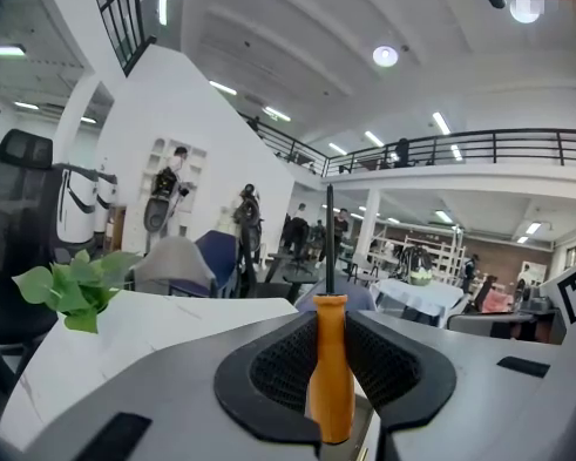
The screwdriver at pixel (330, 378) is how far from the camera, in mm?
88 millimetres

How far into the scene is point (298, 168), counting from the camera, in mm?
4988 millimetres

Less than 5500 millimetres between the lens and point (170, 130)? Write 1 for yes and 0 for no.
1

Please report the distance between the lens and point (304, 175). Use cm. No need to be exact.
508 centimetres

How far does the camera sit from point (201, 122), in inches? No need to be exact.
107 inches

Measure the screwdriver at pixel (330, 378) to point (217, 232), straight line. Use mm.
1692 millimetres

